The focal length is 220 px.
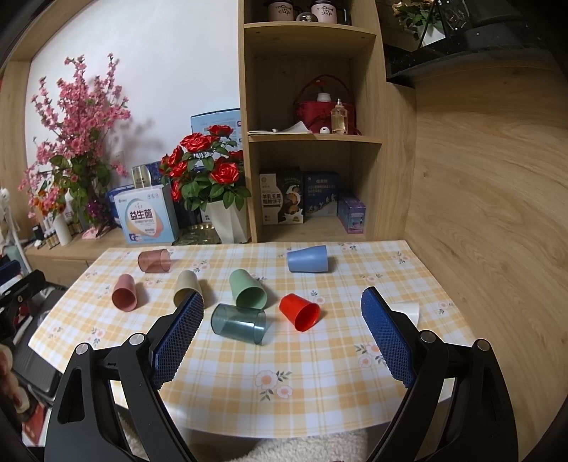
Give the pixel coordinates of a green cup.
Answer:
(247, 289)

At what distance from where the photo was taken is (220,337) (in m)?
0.41

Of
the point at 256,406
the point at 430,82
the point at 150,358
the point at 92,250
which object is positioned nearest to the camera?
the point at 150,358

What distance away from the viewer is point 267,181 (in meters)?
0.86

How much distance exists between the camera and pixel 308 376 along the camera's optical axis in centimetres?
32.2

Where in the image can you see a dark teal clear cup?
(238, 323)

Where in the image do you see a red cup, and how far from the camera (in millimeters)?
[300, 312], 436 millimeters

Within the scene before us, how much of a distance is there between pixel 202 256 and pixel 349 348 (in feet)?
1.71

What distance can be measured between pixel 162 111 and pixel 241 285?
37.92 inches

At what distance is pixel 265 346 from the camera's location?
386 mm

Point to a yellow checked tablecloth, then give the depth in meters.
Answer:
[319,355], 0.359 meters

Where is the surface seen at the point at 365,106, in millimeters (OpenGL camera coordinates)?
(308, 470, -656)

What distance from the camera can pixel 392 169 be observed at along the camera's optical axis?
620 millimetres

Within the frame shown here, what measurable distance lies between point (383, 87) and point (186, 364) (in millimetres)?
873

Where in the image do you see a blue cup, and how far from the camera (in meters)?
[307,258], 0.569 meters

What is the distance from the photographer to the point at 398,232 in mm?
720

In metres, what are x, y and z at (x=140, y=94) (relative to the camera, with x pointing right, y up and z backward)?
(-0.726, 0.735, -0.791)

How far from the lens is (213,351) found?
0.37m

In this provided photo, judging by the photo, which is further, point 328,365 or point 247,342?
point 247,342

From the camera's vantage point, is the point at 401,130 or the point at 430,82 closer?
the point at 430,82

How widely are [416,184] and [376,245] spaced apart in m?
0.26

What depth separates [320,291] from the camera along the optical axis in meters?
0.52
